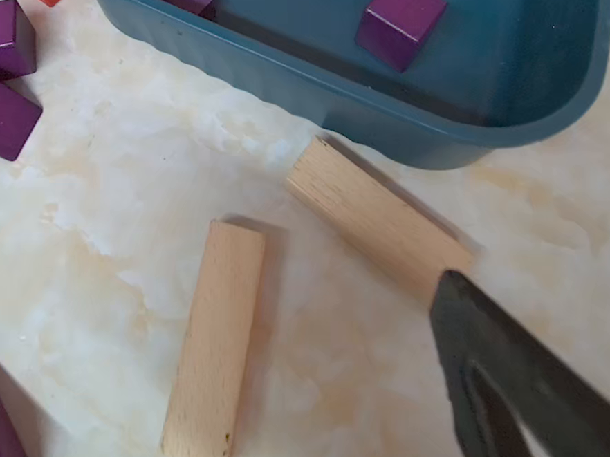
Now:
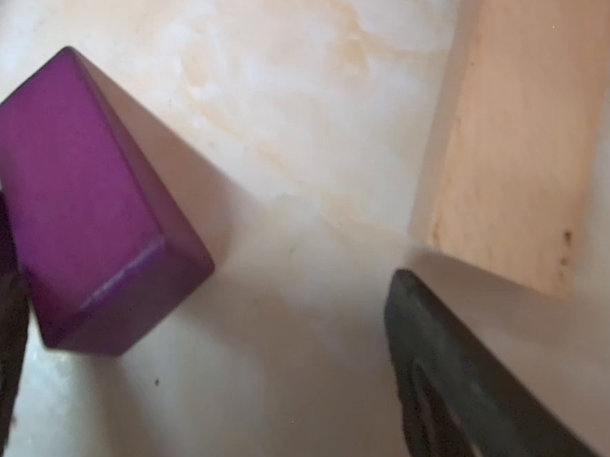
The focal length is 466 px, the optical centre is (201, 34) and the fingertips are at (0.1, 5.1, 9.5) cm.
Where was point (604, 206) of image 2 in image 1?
[267, 412]
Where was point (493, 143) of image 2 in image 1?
[194, 386]
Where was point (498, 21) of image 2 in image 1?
[202, 308]
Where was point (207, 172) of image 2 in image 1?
[48, 419]
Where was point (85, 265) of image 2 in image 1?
out of view
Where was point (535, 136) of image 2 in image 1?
[215, 377]
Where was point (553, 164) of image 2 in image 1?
[223, 393]
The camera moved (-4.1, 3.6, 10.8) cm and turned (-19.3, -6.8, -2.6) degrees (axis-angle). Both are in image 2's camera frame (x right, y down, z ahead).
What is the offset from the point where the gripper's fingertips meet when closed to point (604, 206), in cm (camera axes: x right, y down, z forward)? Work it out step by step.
Same point in image 1: (267, 412)
Lens distortion: small
Without the rotation = (267, 412) rotated by (19.3, 6.8, 2.6) degrees = (297, 209)
Shift in x = 297 - 604 = -307 px
Pixels from centre = 297 - 201 = 96 px
Depth = (focal length · move right - pixels from centre · move ahead) / shift = (466 · (-4.1) - 96 · 10.8) / (-307) = (-1910.6 - 1036.8) / (-307) = -2947.4 / (-307) = 9.6 cm
Right of the camera ≈ 8.3 cm
Down from the camera ≈ 3.3 cm
Offset = (right, down, depth) - fingertips = (8.3, 3.3, 9.6) - (0.1, 5.1, 9.5) = (8.2, -1.8, 0.1) cm
Would the fingertips close on that exact spot? no
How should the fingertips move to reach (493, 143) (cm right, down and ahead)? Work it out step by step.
Same point in image 1: (194, 386)
Lens distortion: small
Without the rotation = (194, 386) rotated by (19.3, 6.8, 2.6) degrees = (236, 185)
Shift in x = 236 - 493 = -257 px
Pixels from centre = 236 - 201 = 35 px
Depth = (focal length · move right - pixels from centre · move ahead) / shift = (466 · (-4.1) - 35 · 10.8) / (-257) = (-1910.6 - 378) / (-257) = -2288.6 / (-257) = 8.9 cm
Right of the camera = (x - centre x) · depth / focal length = (493 - 201) · 8.9 / 466 = 5.6 cm
Down from the camera = (y - centre y) · depth / focal length = (143 - 34) · 8.9 / 466 = 2.1 cm
Offset = (right, down, depth) - fingertips = (5.6, 2.1, 8.9) - (0.1, 5.1, 9.5) = (5.5, -3.0, -0.6) cm
Would the fingertips close on that exact spot? no
